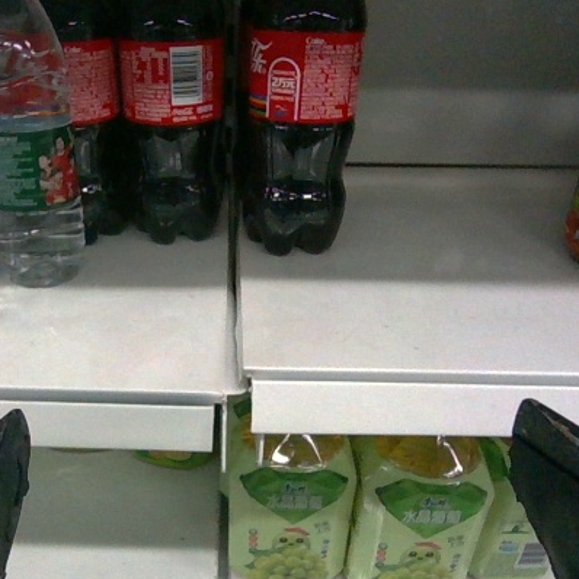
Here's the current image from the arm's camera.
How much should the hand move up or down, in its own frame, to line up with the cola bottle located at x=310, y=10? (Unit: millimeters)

You'd move 41mm up.

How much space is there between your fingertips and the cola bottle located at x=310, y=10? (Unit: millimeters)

Around 349mm, I'd say.

